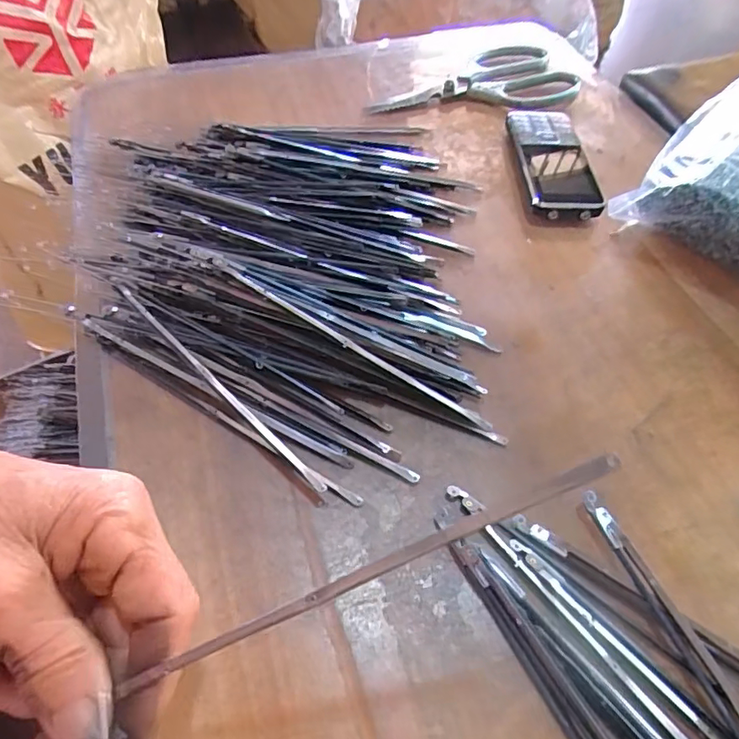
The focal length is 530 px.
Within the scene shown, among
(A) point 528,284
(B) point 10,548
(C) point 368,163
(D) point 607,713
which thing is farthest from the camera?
(C) point 368,163

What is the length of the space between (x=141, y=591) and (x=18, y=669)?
0.038 m

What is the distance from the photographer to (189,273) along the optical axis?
1.048ft

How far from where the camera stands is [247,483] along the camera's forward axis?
26.8 centimetres

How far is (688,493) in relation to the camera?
27.4 cm

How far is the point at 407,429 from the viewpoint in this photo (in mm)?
288

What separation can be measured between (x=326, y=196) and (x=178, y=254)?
11.3 cm

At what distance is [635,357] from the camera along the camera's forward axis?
12.66 inches

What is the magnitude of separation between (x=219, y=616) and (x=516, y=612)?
128 millimetres

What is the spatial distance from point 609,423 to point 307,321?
0.178 metres

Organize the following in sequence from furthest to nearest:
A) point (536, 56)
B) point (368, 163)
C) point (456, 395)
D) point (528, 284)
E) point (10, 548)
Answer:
point (536, 56) > point (368, 163) > point (528, 284) > point (456, 395) > point (10, 548)

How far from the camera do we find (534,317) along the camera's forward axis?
1.114 ft

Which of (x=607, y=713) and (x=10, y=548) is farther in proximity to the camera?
(x=607, y=713)

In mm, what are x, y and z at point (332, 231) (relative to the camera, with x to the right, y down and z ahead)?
(-24, -92, 354)

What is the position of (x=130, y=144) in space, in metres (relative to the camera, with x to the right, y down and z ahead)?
(-0.181, -0.171, 0.406)

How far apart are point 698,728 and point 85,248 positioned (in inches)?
16.14

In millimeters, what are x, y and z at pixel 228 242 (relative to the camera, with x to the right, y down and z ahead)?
(-90, -81, 341)

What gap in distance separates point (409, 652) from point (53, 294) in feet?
3.069

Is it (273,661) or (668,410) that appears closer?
(273,661)

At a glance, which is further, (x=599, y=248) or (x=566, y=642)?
(x=599, y=248)

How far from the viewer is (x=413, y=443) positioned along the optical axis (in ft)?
0.929

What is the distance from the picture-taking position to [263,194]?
0.372 metres

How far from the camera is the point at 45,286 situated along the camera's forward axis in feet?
2.965
